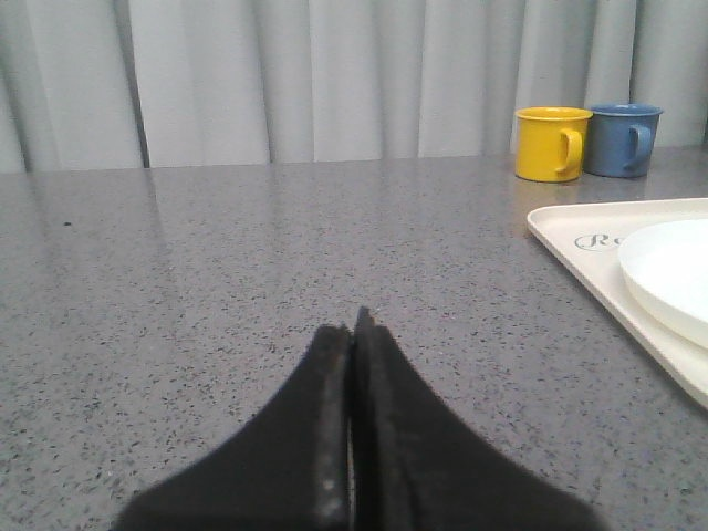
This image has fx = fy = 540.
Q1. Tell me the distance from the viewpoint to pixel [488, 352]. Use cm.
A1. 28.2 centimeters

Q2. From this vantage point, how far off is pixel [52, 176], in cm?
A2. 67.1 centimeters

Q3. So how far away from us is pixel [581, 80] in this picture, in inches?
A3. 26.7 inches

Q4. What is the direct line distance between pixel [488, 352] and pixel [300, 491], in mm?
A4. 236 millimeters

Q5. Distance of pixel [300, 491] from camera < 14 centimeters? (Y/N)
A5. Y

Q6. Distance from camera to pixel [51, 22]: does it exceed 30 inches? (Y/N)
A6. N

